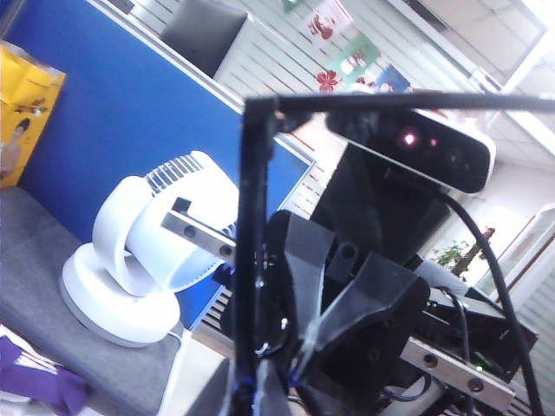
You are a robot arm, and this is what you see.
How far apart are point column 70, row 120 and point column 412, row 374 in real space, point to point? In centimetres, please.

around 72.5 cm

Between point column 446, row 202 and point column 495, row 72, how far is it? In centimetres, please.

around 226.1 cm

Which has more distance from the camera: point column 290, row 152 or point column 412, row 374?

point column 290, row 152

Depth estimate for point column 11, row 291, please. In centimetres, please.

around 51.4 cm

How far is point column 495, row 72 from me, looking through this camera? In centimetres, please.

around 206.6 cm

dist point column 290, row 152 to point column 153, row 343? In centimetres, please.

around 41.5 cm

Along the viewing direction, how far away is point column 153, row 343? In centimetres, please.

around 66.4 cm

